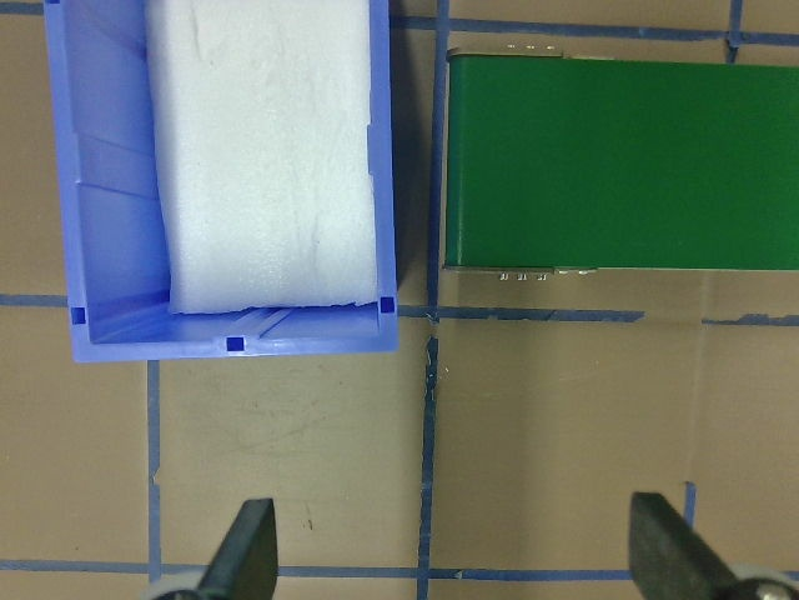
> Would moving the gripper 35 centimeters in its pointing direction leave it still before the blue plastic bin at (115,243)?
no
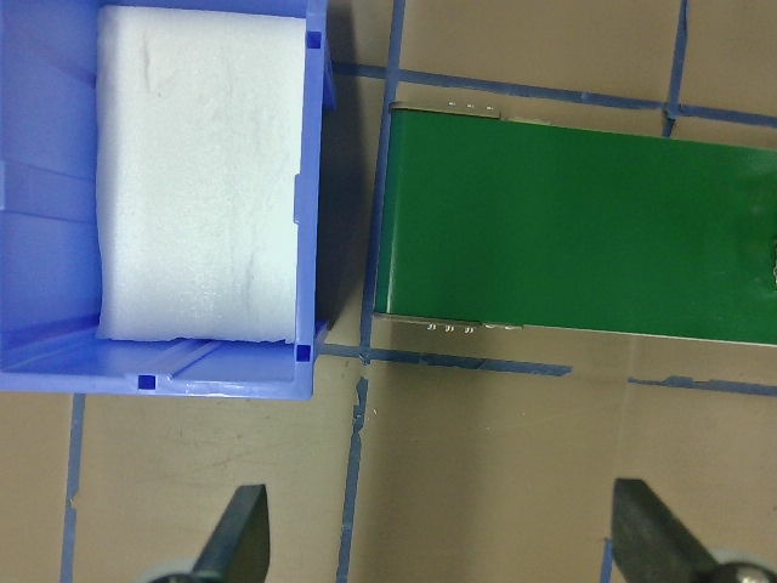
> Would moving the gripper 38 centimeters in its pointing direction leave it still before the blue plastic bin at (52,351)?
no
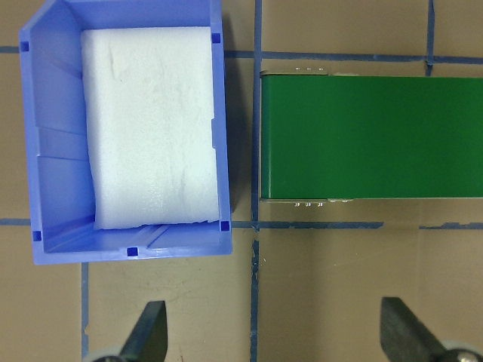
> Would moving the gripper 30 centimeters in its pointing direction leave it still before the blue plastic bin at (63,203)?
no
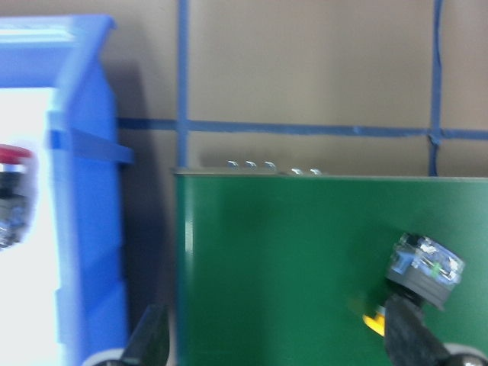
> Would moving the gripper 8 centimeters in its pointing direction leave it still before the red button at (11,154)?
yes
